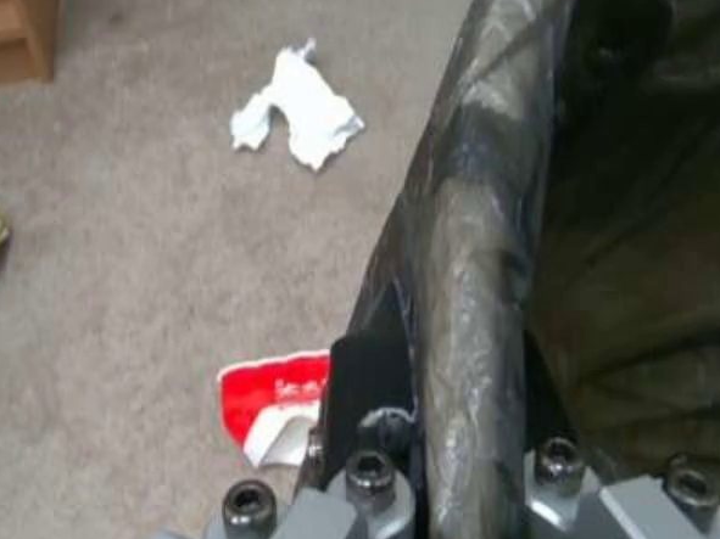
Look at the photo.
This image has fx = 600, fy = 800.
Quick check: how far is the surface at (221, 35) from the surface at (302, 223)?
Options: 9.3 cm | 4.8 cm | 18.1 cm | 35.2 cm
35.2 cm
Quick check: how far is the surface at (618, 27) from the surface at (358, 110)?
Options: 67.4 cm | 102.2 cm
67.4 cm
Quick check: how far is the surface at (73, 124) from the surface at (305, 144)?
Options: 33.1 cm | 22.4 cm
33.1 cm
Which sits in front relative to the camera, the surface at (618, 27) or the surface at (221, 35)?
Options: the surface at (618, 27) | the surface at (221, 35)
the surface at (618, 27)
Estimate the camera's range to the surface at (73, 124).
Options: 48.7 cm | 81.9 cm
81.9 cm
How far is the surface at (358, 110) beyond the surface at (302, 223) as seen from the camera?
Options: 2.5 cm | 5.4 cm | 11.6 cm
11.6 cm
